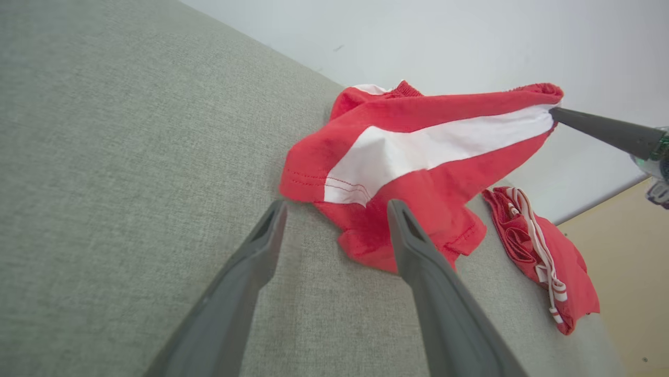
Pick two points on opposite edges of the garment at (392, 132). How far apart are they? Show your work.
Real size: about 15.8 cm
Edge pixels: (337, 97), (481, 189)
Size in the image = sqrt((481 - 337)^2 + (189 - 97)^2) = 171 px
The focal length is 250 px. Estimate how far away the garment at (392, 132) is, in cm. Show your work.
Distance = focal length * real size / size in the image = 250 * 15.8 / 171 = 23.1 cm
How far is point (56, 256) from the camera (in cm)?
9.7
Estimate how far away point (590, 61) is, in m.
0.552
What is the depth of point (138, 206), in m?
0.122
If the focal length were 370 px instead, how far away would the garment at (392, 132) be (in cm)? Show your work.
Distance = focal length * real size / size in the image = 370 * 15.8 / 171 = 34.2 cm
